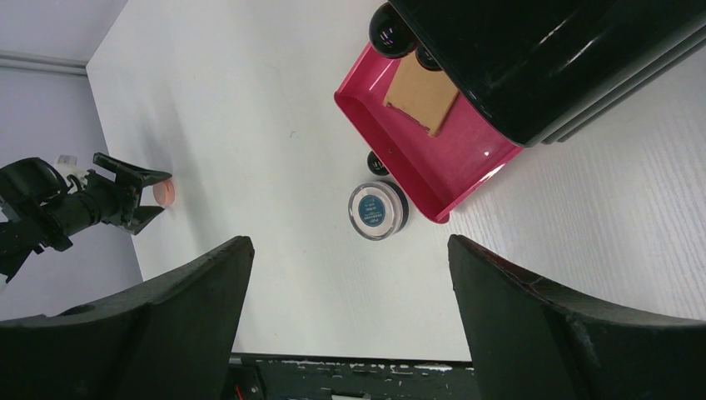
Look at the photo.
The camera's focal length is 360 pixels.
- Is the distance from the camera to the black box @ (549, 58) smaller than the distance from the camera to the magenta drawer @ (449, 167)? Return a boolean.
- True
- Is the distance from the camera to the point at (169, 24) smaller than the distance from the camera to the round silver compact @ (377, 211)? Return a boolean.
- False
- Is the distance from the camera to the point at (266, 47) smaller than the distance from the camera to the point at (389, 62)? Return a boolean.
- False
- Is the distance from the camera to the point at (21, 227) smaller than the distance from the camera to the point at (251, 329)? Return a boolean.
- True
